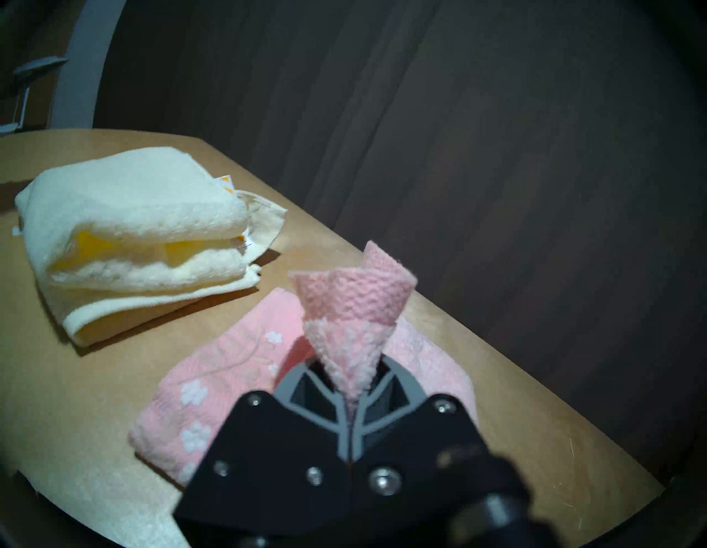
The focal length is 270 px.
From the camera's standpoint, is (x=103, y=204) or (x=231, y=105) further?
(x=231, y=105)

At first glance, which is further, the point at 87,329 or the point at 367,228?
the point at 367,228

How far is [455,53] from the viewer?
0.73 metres

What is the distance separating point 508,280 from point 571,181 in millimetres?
330

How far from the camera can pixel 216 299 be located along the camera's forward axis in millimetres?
212

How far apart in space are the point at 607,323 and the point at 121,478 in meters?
1.00

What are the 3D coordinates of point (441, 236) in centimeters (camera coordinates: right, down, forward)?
(30.4, -11.8, 87.6)

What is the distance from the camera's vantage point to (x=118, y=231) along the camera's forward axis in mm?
134

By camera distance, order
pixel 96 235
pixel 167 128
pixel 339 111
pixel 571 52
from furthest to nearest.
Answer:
pixel 167 128 → pixel 339 111 → pixel 571 52 → pixel 96 235

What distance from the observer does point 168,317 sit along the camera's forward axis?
17.7 centimetres

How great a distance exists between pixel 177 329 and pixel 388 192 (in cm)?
87.4

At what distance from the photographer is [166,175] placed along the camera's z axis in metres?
0.21

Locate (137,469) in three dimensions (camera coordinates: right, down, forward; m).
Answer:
(-0.099, 0.092, 0.098)

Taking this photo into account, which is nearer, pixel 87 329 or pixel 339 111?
pixel 87 329

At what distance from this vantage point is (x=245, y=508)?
44mm

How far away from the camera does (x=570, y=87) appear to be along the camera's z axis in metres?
0.58

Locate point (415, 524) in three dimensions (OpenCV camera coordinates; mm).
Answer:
(12, 46, 41)

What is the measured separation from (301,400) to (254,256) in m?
0.20

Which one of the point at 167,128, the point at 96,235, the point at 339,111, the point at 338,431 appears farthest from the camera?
the point at 167,128

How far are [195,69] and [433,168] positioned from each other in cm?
156.0

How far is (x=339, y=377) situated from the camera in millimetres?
92

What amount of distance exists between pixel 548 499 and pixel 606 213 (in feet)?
2.50

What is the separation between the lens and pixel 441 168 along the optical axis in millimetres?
834
